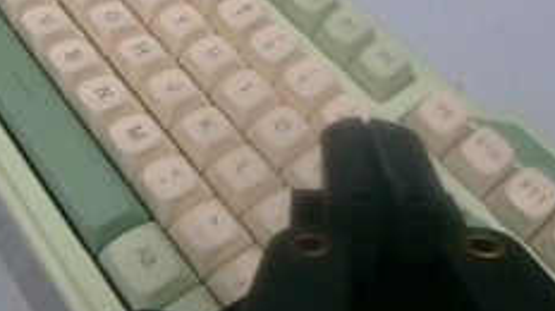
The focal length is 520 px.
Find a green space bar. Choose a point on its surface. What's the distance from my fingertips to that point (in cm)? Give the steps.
Where the fingertips would meet: pixel (363, 178), depth ≈ 11.2 cm
Green space bar: pixel (101, 209), depth ≈ 14.2 cm
Forward = object depth - fingertip depth = 14.2 - 11.2 = 3.0 cm
Right of the fingertips ≈ -6.9 cm
Down from the fingertips ≈ 1.0 cm
Straight-line distance = √(forward² + right² + down²) = √(3.0² + (-6.9)² + 1.0²) = 7.6 cm
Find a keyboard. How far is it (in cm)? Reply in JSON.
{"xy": [144, 51], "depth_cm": 17.4}
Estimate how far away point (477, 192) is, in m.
0.17
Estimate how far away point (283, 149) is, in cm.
16.2
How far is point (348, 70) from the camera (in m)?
0.19
